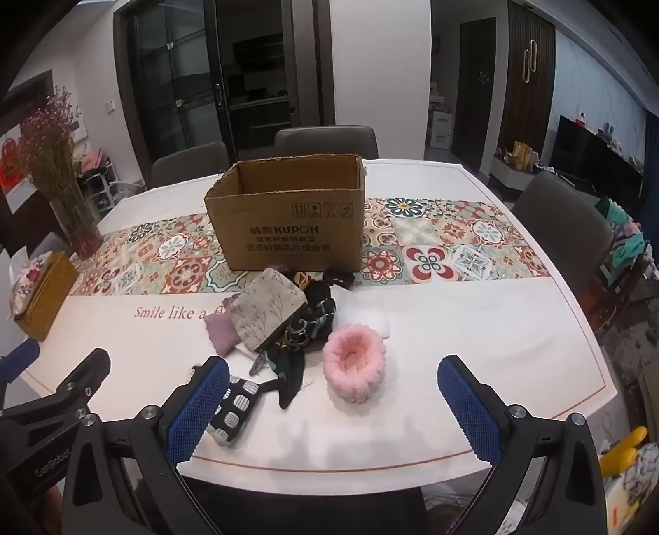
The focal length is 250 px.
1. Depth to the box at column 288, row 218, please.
34.3 centimetres
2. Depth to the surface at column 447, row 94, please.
268.6 centimetres
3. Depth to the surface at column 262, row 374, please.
30.3 centimetres
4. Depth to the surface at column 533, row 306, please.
34.9 centimetres
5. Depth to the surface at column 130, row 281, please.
43.6 centimetres
